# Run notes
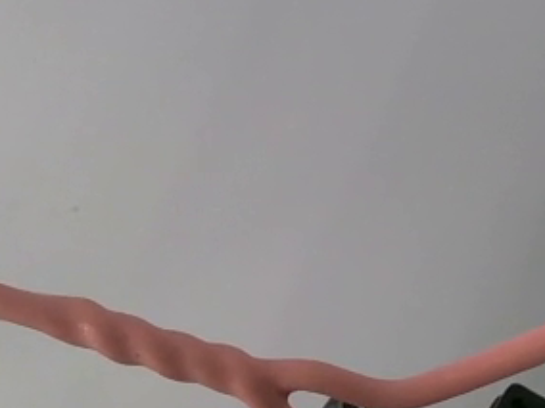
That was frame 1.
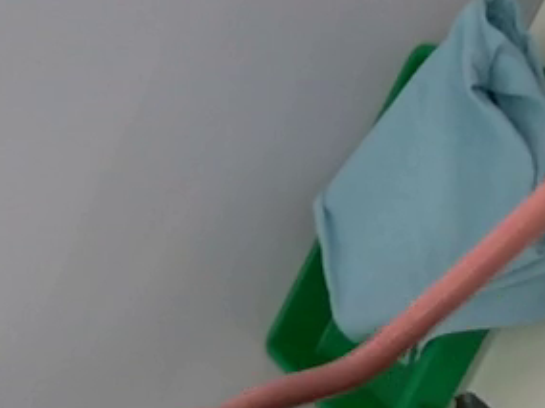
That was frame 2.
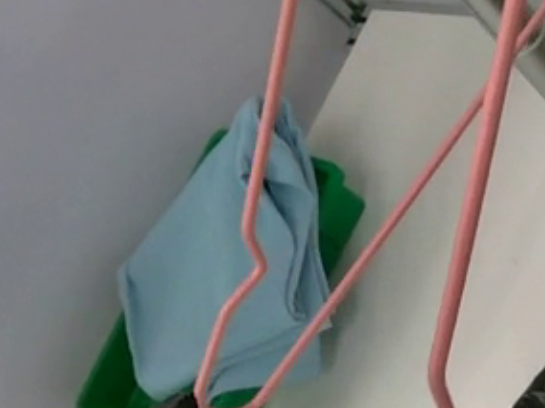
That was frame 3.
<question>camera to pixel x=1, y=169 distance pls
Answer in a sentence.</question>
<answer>The distance between the camera and pixel x=1, y=169 comes out to 79.8 cm.</answer>
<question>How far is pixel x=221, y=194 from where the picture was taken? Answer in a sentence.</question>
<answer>Relative to the camera, pixel x=221, y=194 sits at a depth of 72.3 cm.</answer>
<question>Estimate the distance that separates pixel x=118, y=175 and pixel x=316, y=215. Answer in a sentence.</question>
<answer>The direct distance between pixel x=118, y=175 and pixel x=316, y=215 works out to 28.2 cm.</answer>
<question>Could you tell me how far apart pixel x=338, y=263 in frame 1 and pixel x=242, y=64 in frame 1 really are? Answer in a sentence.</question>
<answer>The segment joining pixel x=338, y=263 in frame 1 and pixel x=242, y=64 in frame 1 has a length of 18.7 cm.</answer>
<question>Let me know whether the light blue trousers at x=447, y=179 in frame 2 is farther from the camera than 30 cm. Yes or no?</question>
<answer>yes</answer>
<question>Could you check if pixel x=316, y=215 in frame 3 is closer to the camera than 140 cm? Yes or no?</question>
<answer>yes</answer>
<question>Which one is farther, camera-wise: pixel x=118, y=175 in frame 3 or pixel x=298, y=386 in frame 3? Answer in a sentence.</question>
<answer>Out of pixel x=118, y=175 in frame 3 and pixel x=298, y=386 in frame 3, the one further from the camera is pixel x=118, y=175 in frame 3.</answer>
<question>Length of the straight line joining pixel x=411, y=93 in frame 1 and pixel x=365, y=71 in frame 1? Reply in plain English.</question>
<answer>Straight-line distance, pixel x=411, y=93 in frame 1 to pixel x=365, y=71 in frame 1: 4.3 cm.</answer>
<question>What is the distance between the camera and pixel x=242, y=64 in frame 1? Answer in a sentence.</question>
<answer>The distance from the camera to pixel x=242, y=64 in frame 1 is 63.4 cm.</answer>
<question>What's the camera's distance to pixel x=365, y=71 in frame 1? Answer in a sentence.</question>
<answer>The distance between the camera and pixel x=365, y=71 in frame 1 comes out to 64.0 cm.</answer>
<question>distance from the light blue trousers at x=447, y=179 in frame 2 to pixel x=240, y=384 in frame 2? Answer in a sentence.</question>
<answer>Measured point to point, the light blue trousers at x=447, y=179 in frame 2 and pixel x=240, y=384 in frame 2 are 37.4 cm apart.</answer>
